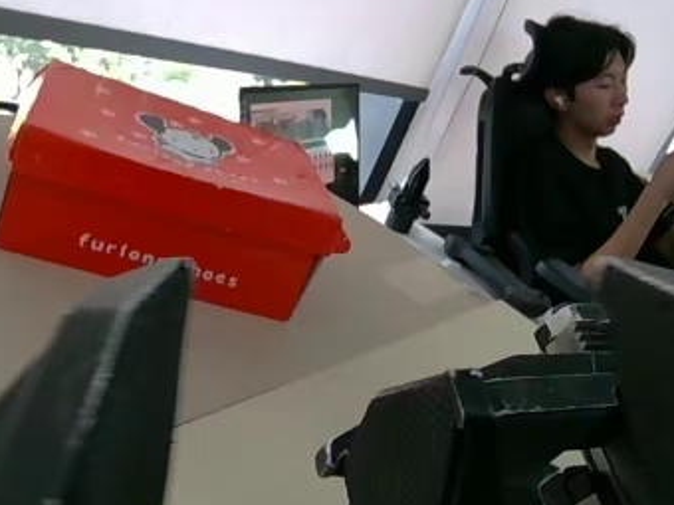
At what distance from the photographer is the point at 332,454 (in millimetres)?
141

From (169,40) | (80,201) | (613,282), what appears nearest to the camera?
(613,282)

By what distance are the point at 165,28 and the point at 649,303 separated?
3.096ft

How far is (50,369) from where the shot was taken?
70mm

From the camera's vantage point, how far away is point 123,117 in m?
0.518

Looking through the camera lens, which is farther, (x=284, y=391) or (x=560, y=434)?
(x=284, y=391)

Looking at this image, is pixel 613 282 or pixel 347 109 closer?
pixel 613 282

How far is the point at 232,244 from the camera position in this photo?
0.498m

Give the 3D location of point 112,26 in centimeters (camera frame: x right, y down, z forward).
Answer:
(-25.8, -25.9, 88.8)

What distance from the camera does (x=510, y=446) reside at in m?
0.106

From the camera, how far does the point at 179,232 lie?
487 millimetres

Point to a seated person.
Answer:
[595, 179]

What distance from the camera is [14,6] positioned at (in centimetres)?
79.3

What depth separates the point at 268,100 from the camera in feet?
3.347

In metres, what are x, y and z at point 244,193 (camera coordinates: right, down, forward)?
(-0.057, -0.037, 0.484)

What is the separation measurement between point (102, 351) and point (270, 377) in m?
0.420

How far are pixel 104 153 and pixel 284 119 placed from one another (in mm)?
625

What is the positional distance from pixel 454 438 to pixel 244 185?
15.85 inches
